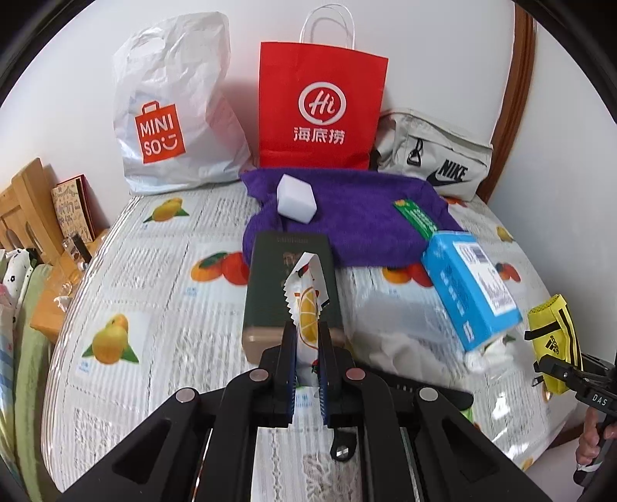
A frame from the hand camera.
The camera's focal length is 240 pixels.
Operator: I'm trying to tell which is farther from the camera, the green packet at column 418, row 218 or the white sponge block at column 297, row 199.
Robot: the green packet
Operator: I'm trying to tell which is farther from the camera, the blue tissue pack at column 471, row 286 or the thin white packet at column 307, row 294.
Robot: the blue tissue pack
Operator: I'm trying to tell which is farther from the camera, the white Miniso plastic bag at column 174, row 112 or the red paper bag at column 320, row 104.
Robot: the red paper bag
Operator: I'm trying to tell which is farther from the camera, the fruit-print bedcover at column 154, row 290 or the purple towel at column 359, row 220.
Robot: the purple towel
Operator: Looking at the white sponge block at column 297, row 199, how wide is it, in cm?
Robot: 6.2 cm
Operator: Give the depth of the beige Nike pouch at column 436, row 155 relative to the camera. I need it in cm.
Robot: 41.6 cm
